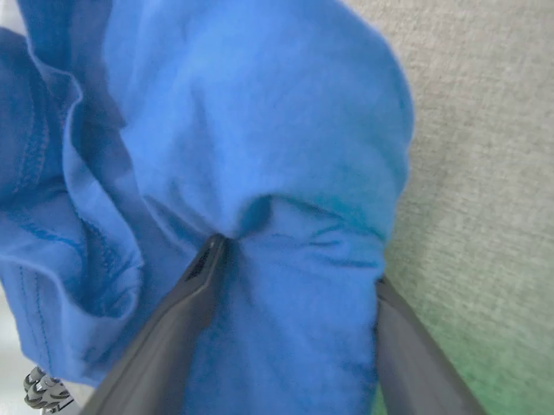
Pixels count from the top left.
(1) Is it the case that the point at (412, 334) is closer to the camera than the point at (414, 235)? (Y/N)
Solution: Y.
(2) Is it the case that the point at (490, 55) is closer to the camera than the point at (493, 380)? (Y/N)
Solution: N.
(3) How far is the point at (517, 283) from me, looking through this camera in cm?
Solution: 7.1cm.
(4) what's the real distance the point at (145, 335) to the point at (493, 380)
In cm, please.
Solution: 9.1cm.
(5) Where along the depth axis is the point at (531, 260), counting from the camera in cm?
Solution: 7.1cm.
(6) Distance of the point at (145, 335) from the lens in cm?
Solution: 6.6cm.
